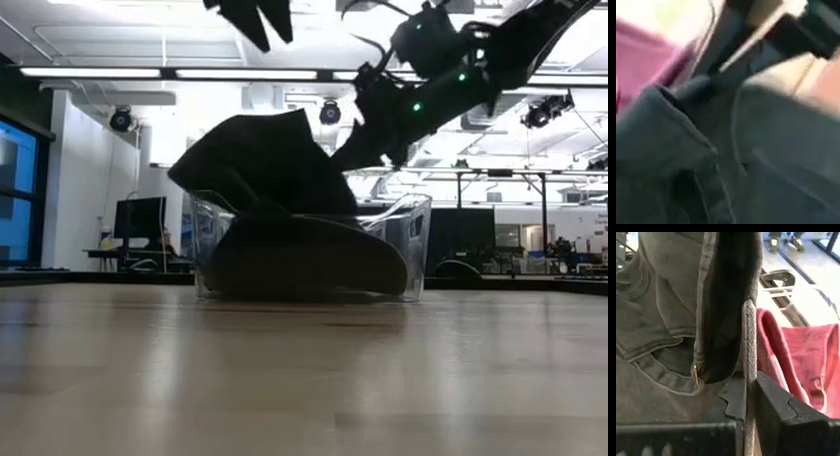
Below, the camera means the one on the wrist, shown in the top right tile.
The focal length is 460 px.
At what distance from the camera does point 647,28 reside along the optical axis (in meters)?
0.47

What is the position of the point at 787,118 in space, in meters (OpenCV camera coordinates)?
(0.049, 0.006, 0.437)

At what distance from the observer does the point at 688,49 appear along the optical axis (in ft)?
1.16

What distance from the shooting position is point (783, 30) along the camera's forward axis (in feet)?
0.81

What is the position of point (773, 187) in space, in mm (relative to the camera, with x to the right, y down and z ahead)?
(8, 15, 99)

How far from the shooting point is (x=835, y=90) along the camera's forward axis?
44.9 cm

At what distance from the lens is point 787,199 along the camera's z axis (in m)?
0.09

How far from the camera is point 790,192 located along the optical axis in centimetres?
9.3

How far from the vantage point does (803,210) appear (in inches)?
3.50

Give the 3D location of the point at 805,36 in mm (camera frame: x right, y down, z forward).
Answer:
(36, -38, 243)

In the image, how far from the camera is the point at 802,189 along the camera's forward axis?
89 millimetres

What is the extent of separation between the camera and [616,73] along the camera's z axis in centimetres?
40.0
